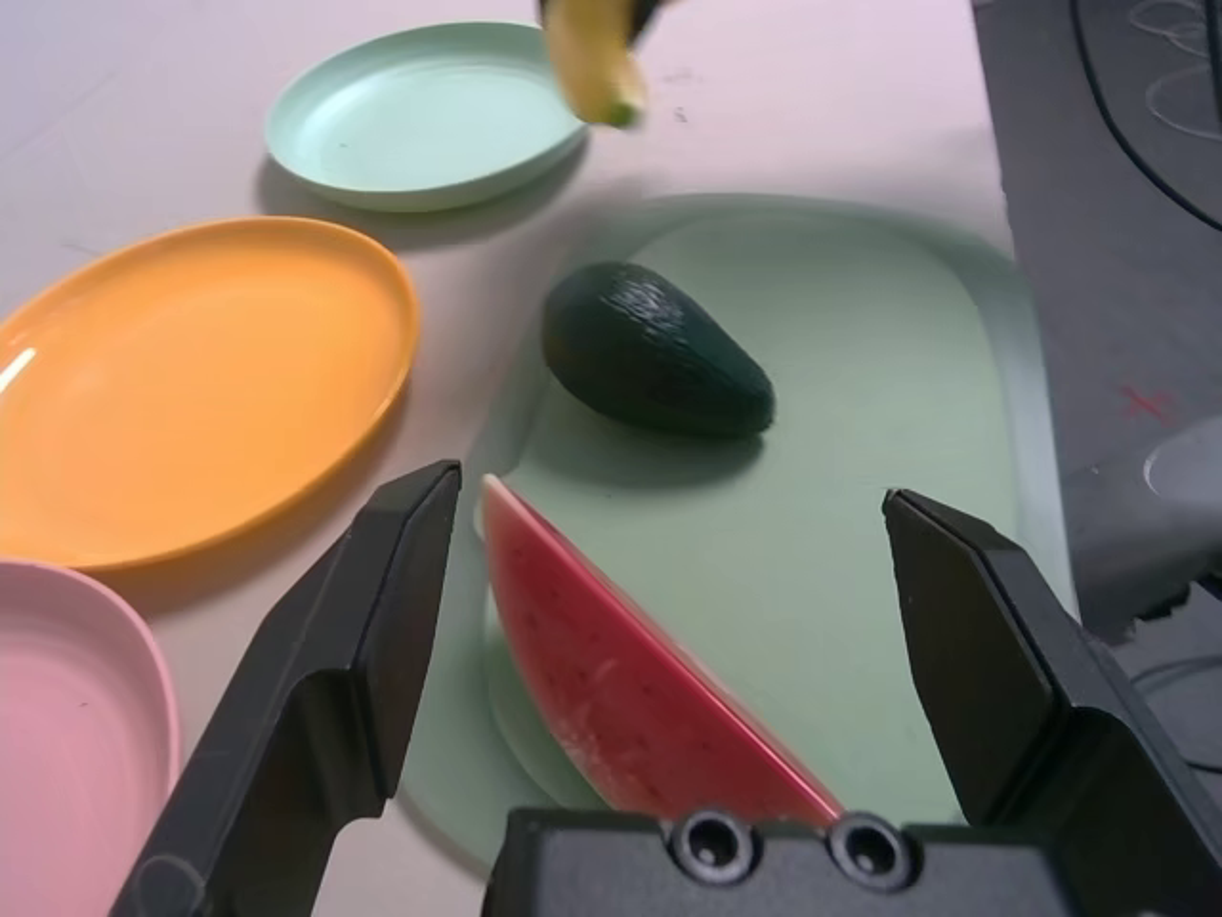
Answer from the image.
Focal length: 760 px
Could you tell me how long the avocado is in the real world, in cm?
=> Roughly 9.2 cm at its longest.
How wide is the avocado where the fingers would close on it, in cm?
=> Around 5.3 cm across.
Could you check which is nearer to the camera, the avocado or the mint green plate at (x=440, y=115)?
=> The avocado.
